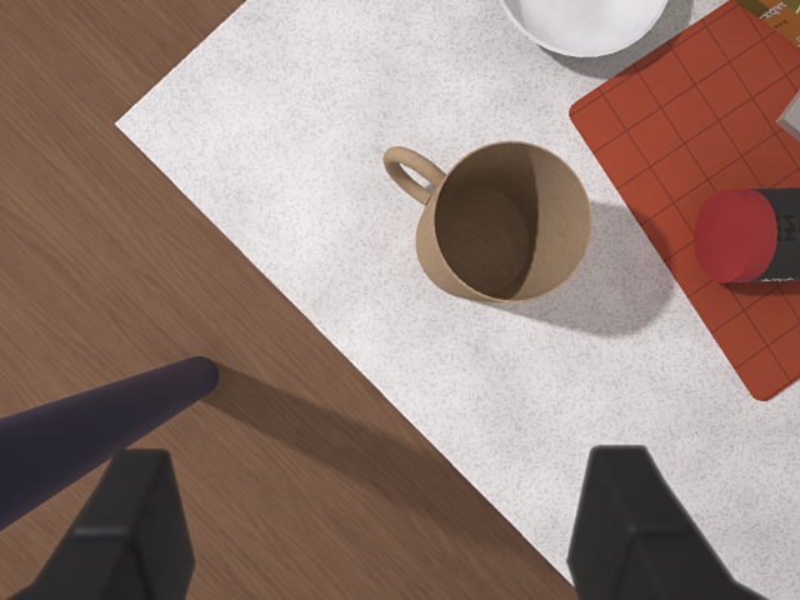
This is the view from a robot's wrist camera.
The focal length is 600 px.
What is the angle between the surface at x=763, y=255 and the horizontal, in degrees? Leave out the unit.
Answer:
31
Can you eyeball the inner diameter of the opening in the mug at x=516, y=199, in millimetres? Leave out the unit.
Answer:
89
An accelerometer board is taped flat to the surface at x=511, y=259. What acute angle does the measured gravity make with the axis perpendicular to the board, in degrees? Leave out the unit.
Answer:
0
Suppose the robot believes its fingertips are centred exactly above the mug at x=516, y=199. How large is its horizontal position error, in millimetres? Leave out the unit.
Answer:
123
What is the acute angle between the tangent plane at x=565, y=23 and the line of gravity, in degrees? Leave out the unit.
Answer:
90
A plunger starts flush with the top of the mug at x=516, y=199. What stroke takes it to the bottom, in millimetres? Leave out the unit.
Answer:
95
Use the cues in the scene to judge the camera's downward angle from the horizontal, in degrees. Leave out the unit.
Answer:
83
